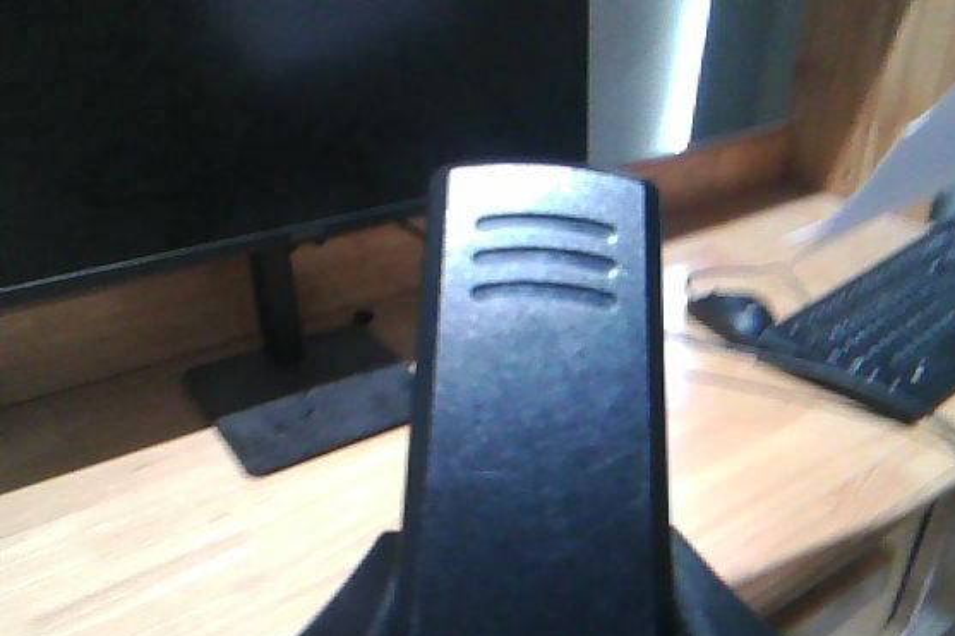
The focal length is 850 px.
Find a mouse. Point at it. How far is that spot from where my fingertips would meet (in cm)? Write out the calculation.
Where the fingertips would meet: at (532, 589), depth ~ 12.0 cm
Mouse: at (738, 318), depth ~ 79.0 cm
Forward = object depth - fingertip depth = 79.0 - 12.0 = 67.0 cm
Right of the fingertips ~ 19.2 cm
Down from the fingertips ~ -8.4 cm
Straight-line distance = sqrt(forward**2 + right**2 + down**2) = sqrt(67.0**2 + 19.2**2 + (-8.4)**2) = 70.2 cm
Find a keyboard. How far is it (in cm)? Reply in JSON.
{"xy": [900, 335], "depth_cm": 75.9}
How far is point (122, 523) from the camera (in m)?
0.566
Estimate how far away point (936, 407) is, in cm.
70.1
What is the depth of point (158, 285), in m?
0.729
